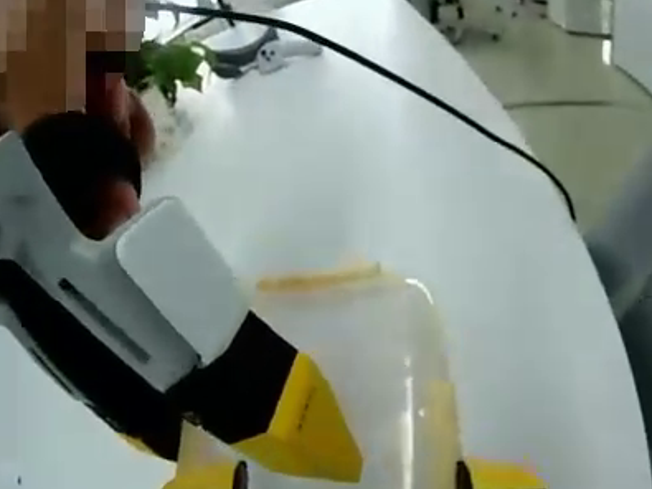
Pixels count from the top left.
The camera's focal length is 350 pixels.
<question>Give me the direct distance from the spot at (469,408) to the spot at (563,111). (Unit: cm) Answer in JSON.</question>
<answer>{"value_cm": 199.4}</answer>
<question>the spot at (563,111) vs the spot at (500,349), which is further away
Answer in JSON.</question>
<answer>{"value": "spot at (563,111)"}</answer>
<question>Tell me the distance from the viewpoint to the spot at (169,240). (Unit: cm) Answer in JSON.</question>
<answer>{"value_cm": 6.3}</answer>
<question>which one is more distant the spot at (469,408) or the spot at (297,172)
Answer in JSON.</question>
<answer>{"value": "spot at (297,172)"}</answer>
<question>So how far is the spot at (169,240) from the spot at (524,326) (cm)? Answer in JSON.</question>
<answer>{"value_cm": 20.1}</answer>
